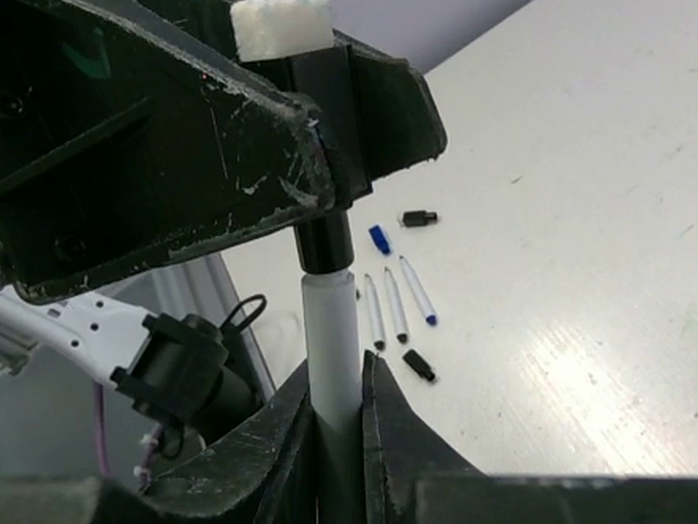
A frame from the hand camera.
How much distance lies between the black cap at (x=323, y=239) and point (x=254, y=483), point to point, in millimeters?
39 millimeters

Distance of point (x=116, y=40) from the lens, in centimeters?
9.6 centimeters

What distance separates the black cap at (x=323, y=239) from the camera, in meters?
0.099 meters

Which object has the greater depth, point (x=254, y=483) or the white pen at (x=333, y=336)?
the white pen at (x=333, y=336)

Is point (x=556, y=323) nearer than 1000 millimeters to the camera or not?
yes

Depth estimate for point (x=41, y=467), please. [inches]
26.7 inches

